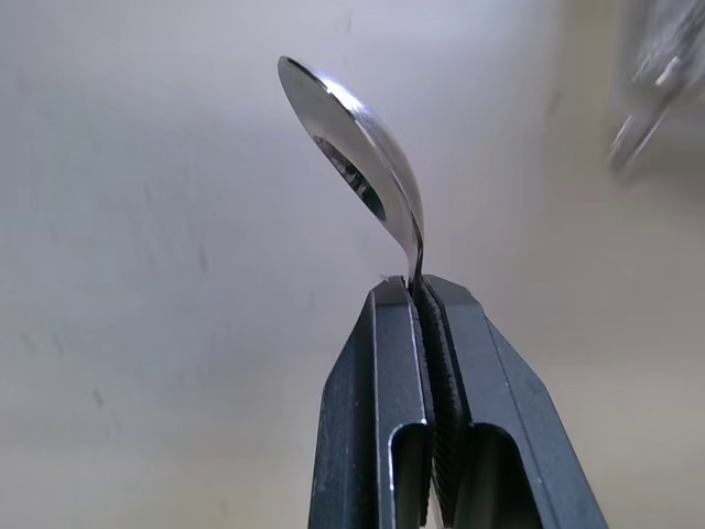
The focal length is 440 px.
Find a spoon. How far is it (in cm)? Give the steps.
Location: (358, 154)
Edge pixels: (303, 65), (422, 242)
Size in pixels = √((422 - 303)² + (242 - 65)²) = 213 px
Physical size ≈ 4.4 cm
Depth = focal length × physical size / size in pixels = 440 × 4.4 / 213 = 9.1 cm
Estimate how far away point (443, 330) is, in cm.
7.3
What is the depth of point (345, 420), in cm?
6.1
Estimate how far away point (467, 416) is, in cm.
5.9
